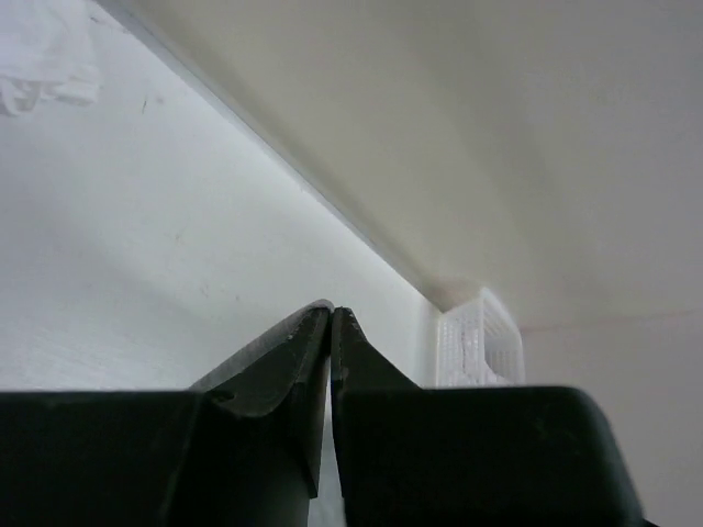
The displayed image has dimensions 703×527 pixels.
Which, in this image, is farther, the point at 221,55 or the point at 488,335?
the point at 488,335

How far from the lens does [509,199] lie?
0.61 meters

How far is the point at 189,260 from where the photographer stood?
0.43m

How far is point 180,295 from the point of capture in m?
0.42

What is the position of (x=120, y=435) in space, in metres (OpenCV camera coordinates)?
(-0.017, 0.012, 0.032)

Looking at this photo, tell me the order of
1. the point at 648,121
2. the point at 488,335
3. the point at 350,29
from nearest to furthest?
the point at 350,29
the point at 648,121
the point at 488,335

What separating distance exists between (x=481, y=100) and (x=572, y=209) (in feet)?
0.78

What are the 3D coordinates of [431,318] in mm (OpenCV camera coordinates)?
(172, 97, 842)

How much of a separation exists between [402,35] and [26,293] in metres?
0.40

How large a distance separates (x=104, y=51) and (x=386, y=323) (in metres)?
0.52

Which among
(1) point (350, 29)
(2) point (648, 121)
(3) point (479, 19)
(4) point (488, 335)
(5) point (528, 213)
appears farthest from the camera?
(4) point (488, 335)

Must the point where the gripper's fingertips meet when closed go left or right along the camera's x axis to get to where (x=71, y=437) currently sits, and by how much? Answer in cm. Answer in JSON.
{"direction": "left", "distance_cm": 1.6}

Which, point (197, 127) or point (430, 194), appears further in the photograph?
point (430, 194)

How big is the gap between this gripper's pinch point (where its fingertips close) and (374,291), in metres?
0.55

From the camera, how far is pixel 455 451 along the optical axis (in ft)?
0.10

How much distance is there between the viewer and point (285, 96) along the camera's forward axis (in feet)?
1.69

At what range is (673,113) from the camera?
1.477 ft

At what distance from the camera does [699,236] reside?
0.61 m

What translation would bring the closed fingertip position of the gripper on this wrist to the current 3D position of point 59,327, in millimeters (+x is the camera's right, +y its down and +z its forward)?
(-215, 28, 179)

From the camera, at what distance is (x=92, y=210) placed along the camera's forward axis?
367mm

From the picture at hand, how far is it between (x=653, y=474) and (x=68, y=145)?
3.126ft

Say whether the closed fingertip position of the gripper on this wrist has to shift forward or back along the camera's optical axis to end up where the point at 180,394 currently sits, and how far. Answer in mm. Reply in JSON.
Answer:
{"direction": "back", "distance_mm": 115}

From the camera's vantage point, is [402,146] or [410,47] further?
[402,146]

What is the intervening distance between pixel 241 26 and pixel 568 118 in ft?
1.22

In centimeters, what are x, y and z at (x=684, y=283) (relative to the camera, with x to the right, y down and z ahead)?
(57.6, 2.4, 71.4)

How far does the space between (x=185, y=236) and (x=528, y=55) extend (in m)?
0.39

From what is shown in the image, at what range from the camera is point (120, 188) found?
0.39 metres
